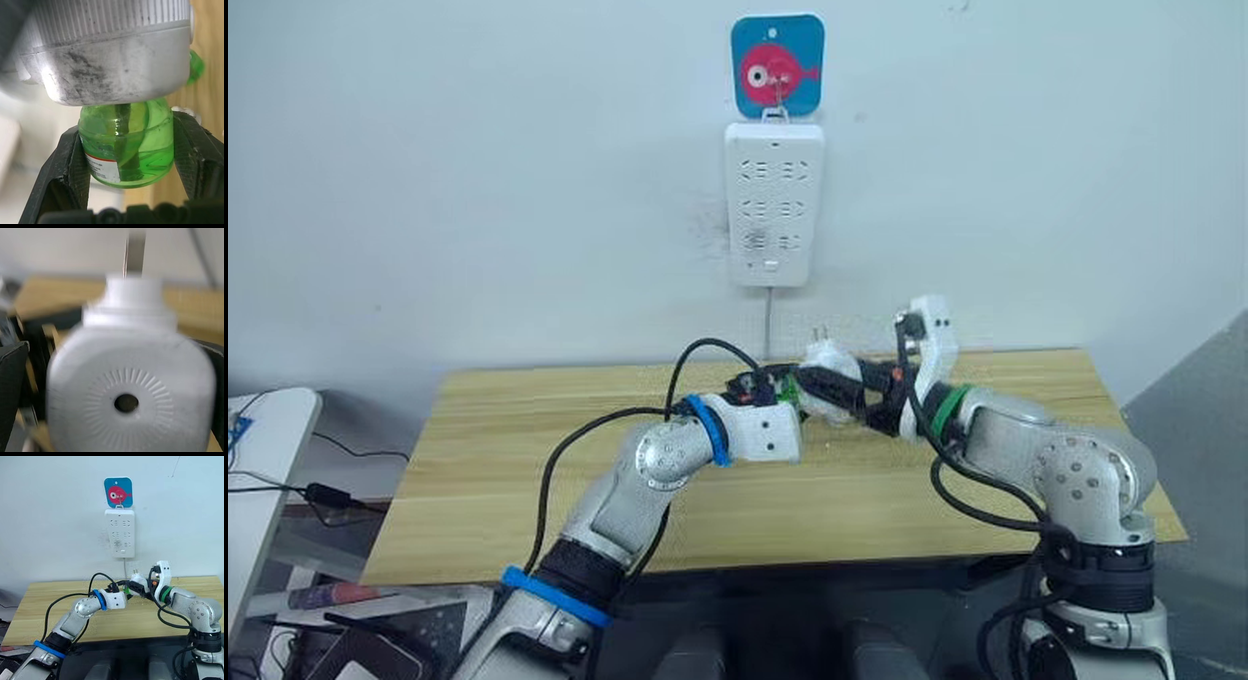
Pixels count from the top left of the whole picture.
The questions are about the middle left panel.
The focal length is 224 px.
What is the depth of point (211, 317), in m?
0.263
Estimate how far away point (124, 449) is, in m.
0.079
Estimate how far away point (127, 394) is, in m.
0.077
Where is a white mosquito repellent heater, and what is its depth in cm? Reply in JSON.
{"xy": [130, 397], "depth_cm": 7.8}
